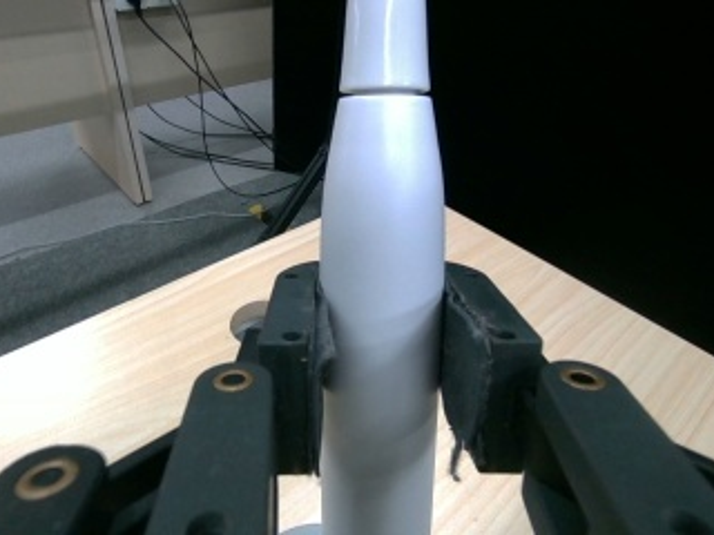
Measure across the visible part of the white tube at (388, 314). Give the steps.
True span ≈ 2.0 cm
Endpoints: (331, 314), (438, 314)
Span in the image = 438 - 331 = 107 px
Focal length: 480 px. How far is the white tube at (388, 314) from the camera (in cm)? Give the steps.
Distance = focal length · true span / span in the image = 480 · 2.0 / 107 = 9.0 cm
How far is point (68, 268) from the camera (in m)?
1.36
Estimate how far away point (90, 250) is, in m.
1.43
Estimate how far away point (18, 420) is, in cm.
29.2
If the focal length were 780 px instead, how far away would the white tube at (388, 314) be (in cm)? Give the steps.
Distance = focal length · true span / span in the image = 780 · 2.0 / 107 = 14.6 cm
